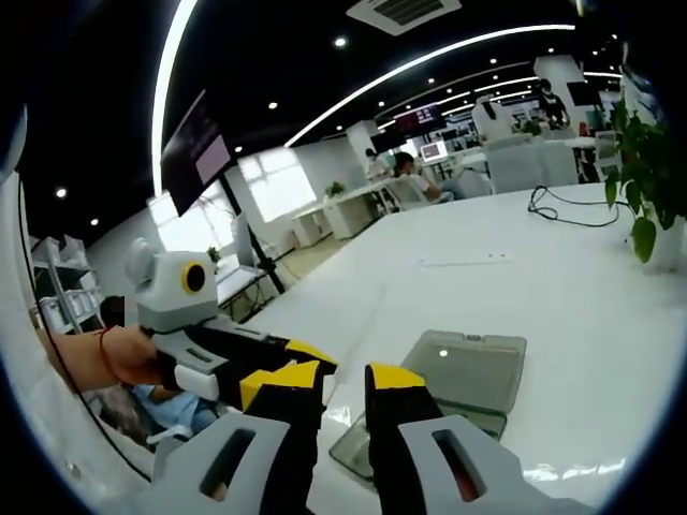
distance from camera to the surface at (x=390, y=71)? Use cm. 284.8 centimetres
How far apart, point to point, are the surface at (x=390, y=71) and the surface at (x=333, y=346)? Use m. 4.318 metres
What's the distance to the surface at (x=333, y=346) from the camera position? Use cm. 44.3 centimetres
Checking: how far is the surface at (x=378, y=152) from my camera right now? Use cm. 369.9 centimetres
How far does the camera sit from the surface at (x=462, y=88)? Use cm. 393.5 centimetres
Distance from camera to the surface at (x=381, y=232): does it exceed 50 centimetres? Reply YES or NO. YES
